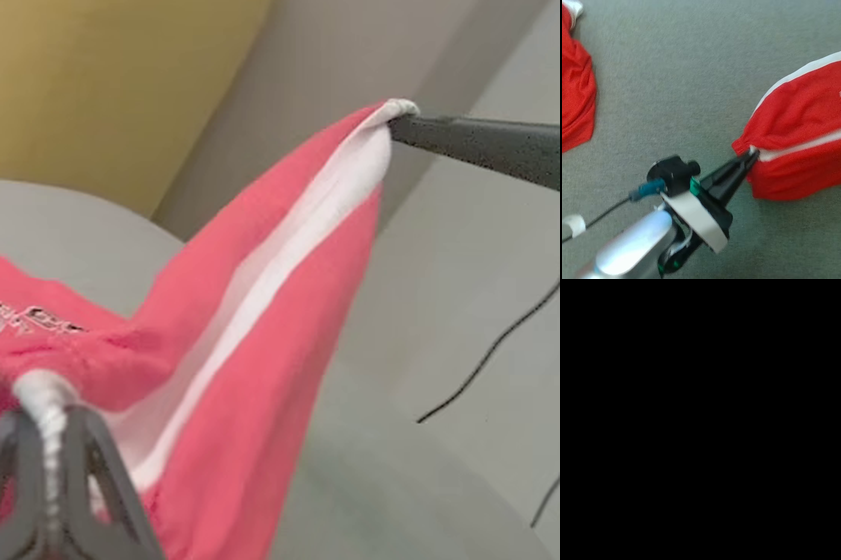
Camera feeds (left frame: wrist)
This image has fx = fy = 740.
depth to point x=70, y=155: 80.1 centimetres.
camera depth of point x=341, y=456: 45.5 centimetres.
point x=17, y=88 vs point x=196, y=36 closest: Point x=17, y=88.
sensor-to-point x=134, y=119 distance: 84.1 centimetres.
point x=167, y=113 distance to camera: 88.0 centimetres.
camera depth of point x=211, y=107: 93.7 centimetres.
